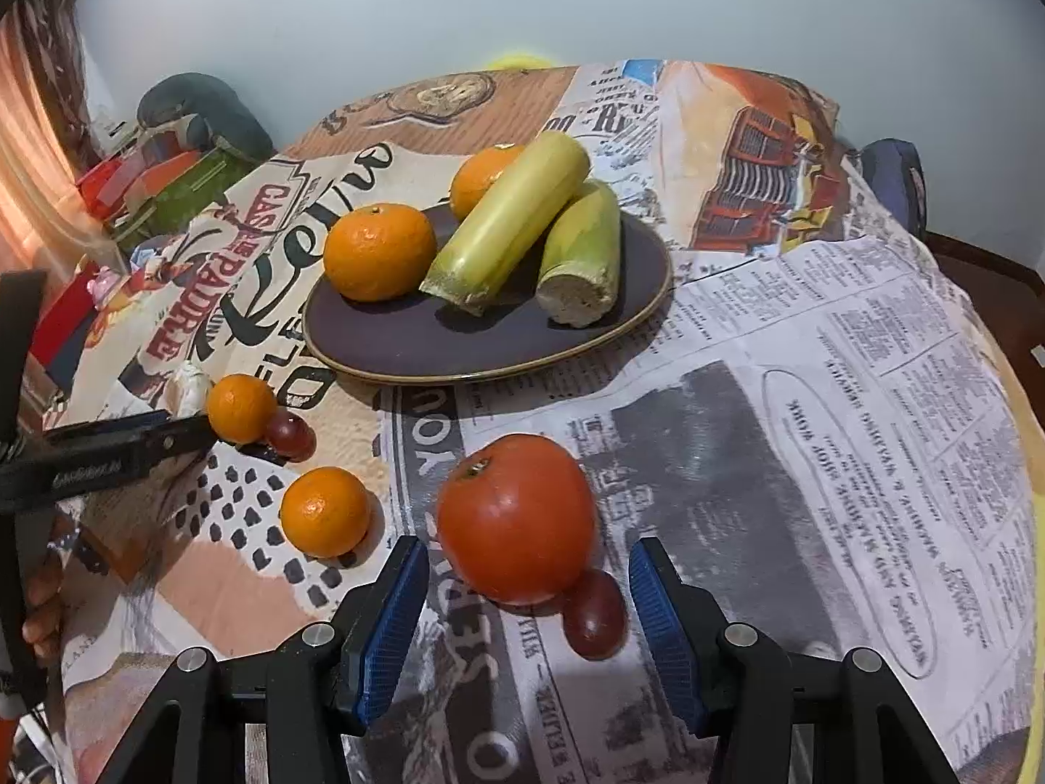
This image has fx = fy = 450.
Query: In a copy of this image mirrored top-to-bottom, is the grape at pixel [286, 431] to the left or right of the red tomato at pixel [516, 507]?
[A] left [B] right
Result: A
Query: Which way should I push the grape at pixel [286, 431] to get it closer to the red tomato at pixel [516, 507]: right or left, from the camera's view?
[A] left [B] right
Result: B
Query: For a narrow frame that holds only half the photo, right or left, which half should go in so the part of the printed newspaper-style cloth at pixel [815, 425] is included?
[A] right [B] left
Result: A
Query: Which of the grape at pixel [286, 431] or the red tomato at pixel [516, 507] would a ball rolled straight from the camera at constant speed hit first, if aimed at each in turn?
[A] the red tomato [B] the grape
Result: A
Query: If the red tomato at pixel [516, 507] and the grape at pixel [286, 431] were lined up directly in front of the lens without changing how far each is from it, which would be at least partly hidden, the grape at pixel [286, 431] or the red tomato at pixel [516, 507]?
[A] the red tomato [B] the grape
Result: B
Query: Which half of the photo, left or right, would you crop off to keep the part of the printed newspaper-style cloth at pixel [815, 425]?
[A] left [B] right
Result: A
